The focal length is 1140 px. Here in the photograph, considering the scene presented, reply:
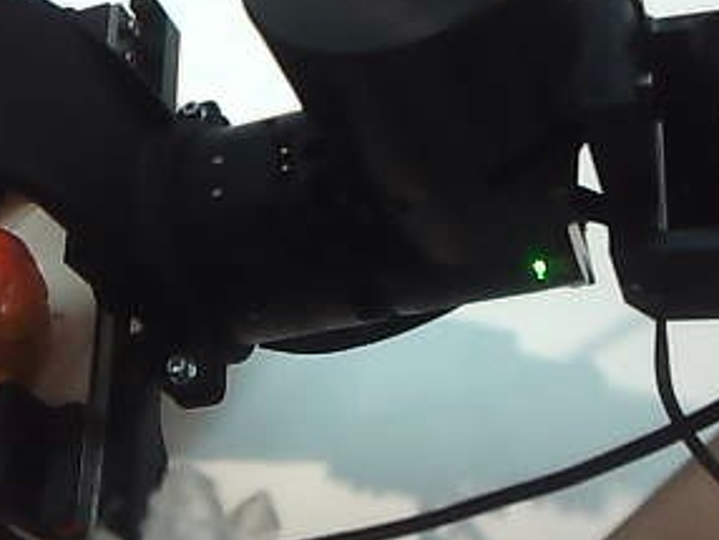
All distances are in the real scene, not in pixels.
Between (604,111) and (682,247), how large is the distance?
3.5 centimetres

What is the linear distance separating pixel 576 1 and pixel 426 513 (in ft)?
0.716

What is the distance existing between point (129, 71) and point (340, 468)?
17.2 cm

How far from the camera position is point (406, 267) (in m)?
0.266

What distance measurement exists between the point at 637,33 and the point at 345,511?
0.212 meters

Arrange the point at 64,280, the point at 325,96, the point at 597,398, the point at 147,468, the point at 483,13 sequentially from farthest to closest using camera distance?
the point at 597,398
the point at 64,280
the point at 147,468
the point at 325,96
the point at 483,13

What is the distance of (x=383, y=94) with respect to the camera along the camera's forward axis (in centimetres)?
20.7

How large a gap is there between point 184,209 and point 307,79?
7.0 centimetres

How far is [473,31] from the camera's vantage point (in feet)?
0.641

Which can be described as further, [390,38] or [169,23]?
[169,23]

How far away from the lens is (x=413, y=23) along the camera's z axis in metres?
0.196

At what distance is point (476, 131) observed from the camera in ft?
0.710

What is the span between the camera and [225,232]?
10.53 inches

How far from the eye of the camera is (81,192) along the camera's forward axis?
25.3cm

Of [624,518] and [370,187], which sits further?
[624,518]

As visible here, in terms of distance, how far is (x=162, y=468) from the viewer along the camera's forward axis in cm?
28.4

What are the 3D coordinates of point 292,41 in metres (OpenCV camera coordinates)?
(-0.012, -0.041, 0.204)

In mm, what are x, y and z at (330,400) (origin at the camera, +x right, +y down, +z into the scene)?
(-10, 45, 404)

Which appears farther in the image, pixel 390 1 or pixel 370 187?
pixel 370 187

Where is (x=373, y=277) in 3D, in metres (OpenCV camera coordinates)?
(0.003, 0.002, 0.269)

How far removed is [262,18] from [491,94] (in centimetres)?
4.4

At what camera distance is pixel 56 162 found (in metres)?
0.246

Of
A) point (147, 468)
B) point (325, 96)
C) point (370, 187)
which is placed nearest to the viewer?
point (325, 96)
